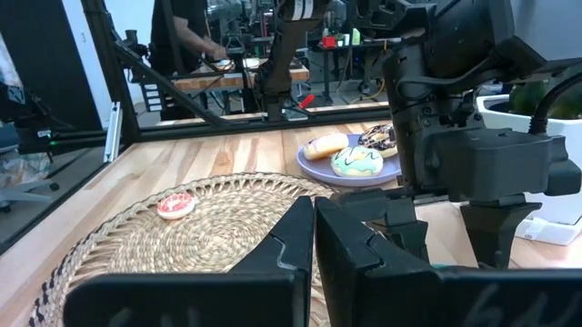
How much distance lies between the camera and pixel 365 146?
0.527 metres

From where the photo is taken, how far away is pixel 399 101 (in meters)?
0.227

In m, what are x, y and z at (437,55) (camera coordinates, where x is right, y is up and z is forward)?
(0.098, 0.072, 0.195)

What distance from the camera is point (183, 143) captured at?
719 mm

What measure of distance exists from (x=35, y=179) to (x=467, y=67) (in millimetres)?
3210

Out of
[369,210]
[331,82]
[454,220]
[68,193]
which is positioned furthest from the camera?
[331,82]

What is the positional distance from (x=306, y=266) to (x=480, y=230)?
0.775 ft

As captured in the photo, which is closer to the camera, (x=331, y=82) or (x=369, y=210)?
(x=369, y=210)

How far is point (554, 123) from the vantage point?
0.906 ft

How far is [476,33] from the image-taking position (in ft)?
0.539

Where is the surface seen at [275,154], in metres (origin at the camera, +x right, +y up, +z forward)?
(-0.030, 0.020, 0.606)

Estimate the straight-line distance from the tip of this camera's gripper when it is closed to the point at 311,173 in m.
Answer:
0.377

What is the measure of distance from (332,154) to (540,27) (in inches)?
15.44

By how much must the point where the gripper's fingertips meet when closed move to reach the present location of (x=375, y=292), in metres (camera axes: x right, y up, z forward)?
(0.005, -0.005, -0.055)

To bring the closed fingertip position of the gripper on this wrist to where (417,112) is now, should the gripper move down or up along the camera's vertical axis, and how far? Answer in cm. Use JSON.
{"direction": "up", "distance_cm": 5.7}

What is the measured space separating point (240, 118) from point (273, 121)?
102 mm

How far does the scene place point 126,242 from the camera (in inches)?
14.46

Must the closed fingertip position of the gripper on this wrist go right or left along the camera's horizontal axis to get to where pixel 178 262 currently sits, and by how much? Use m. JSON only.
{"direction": "left", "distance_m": 0.135}

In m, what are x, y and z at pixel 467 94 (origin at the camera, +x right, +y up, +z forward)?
(0.129, 0.051, 0.214)

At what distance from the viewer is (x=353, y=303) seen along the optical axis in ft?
0.215

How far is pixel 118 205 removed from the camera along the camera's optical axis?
462 mm

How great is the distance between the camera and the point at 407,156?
23.1cm

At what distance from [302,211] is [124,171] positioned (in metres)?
0.600

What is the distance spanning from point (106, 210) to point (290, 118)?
0.461m

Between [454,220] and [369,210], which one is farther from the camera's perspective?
[454,220]

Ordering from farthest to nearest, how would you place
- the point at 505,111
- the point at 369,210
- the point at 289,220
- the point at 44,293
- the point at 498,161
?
the point at 505,111 > the point at 44,293 > the point at 369,210 > the point at 498,161 > the point at 289,220

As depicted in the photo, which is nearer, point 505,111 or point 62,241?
point 505,111
